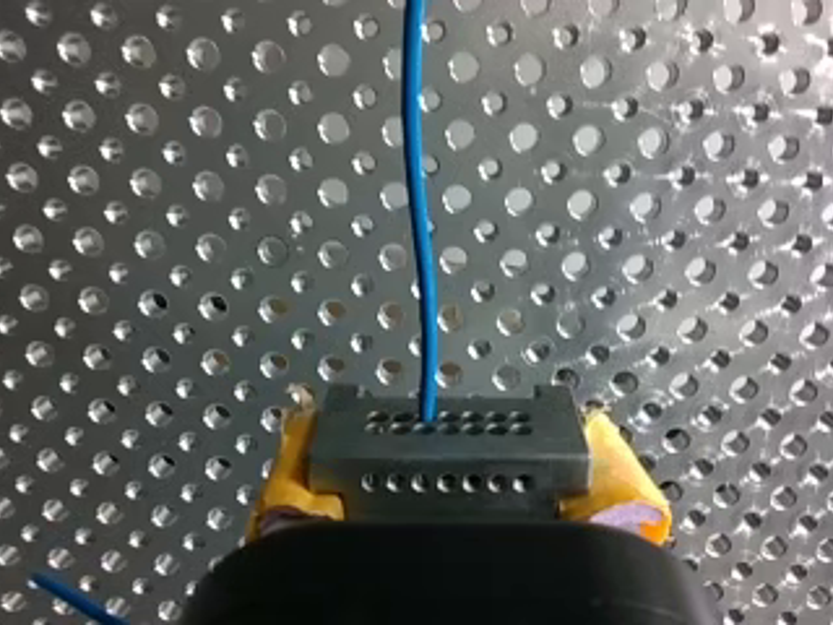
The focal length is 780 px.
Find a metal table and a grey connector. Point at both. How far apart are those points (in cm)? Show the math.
Metal table: pixel (790, 261), depth ≈ 25.5 cm
Grey connector: pixel (446, 436), depth ≈ 12.5 cm
Offset across the image ≈ 12.0 cm
Depth offset = 25.5 - 12.5 = 13.0 cm
Distance = √(offset across the image² + depth offset²) = √(12.0² + 13.0²) = 17.7 cm
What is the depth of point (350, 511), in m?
0.127
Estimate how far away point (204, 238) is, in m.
0.257
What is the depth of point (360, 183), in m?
0.251
